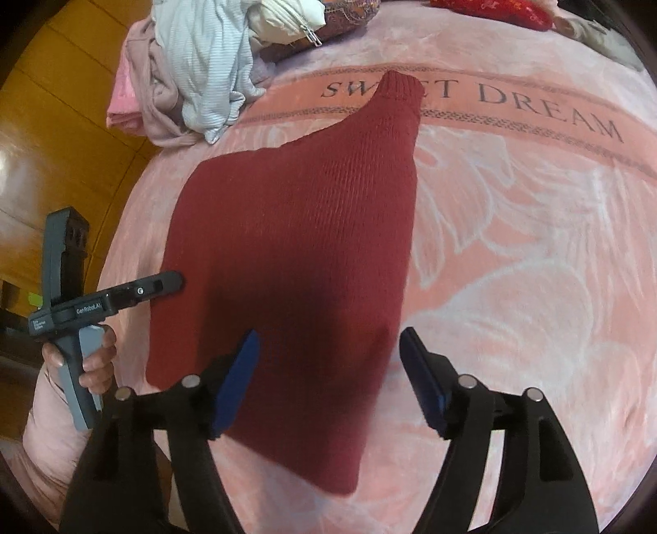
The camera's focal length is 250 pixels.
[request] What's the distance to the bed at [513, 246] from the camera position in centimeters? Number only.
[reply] 13.2
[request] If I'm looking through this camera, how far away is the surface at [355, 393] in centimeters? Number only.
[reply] 13.5
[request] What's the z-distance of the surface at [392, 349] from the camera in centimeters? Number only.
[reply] 14.6
